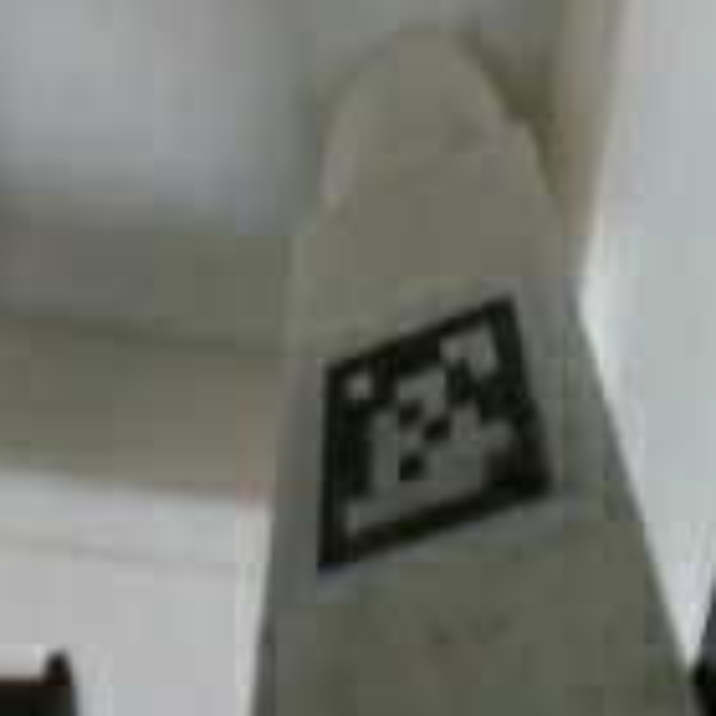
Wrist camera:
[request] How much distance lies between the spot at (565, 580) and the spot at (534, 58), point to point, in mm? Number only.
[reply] 76
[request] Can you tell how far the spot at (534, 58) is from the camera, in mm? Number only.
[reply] 129
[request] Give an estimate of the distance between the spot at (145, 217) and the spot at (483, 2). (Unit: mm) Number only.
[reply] 59
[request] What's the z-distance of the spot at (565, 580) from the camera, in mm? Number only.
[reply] 63
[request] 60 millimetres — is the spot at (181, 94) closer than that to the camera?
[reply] nope
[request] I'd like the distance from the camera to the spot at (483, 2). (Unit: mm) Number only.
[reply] 126
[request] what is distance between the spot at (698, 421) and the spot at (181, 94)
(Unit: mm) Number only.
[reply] 83
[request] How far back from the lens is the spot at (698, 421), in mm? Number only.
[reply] 116
